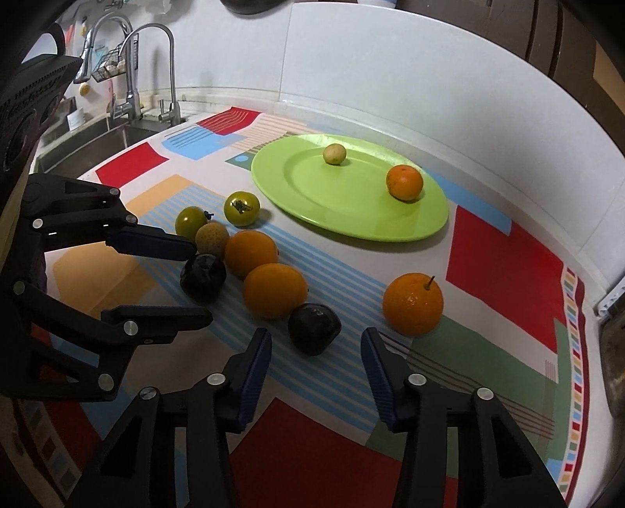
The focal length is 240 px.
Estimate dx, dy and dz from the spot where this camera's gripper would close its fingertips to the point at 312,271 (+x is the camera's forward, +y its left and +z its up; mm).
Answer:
(42, 4, 35)

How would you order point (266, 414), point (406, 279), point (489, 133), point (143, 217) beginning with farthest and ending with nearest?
point (489, 133)
point (143, 217)
point (406, 279)
point (266, 414)

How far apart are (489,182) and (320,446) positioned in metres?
0.362

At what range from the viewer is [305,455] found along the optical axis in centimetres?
9.5

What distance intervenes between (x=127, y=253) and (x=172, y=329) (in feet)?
0.191

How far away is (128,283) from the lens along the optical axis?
0.139m

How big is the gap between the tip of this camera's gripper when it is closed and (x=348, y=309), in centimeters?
3.4

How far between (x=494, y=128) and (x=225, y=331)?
1.239 feet

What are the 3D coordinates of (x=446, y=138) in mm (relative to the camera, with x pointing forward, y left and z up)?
(266, -184, 183)

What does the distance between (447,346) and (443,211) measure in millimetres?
143

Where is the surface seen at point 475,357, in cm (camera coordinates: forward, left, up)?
(14.1, -11.8, -6.6)

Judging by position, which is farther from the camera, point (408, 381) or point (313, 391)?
point (313, 391)

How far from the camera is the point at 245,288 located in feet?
0.436

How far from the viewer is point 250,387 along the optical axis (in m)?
0.074

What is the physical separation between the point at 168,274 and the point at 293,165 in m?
0.180

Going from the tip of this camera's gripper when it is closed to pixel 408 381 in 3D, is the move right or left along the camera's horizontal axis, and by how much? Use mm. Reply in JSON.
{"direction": "right", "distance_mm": 31}

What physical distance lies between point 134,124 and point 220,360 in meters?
0.720

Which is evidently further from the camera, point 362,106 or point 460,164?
point 362,106

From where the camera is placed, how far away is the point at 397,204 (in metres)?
0.237

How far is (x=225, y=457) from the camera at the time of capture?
44 mm

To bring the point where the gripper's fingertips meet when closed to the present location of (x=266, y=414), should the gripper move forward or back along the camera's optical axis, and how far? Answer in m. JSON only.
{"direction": "back", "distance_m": 0.023}

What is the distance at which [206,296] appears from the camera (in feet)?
0.426

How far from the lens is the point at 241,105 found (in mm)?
377

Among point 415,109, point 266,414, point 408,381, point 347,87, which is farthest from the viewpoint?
point 347,87

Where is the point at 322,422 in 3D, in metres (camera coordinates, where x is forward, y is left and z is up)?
(0.108, -0.003, -0.080)

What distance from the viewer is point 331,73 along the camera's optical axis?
0.919 ft

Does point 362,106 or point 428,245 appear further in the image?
point 362,106
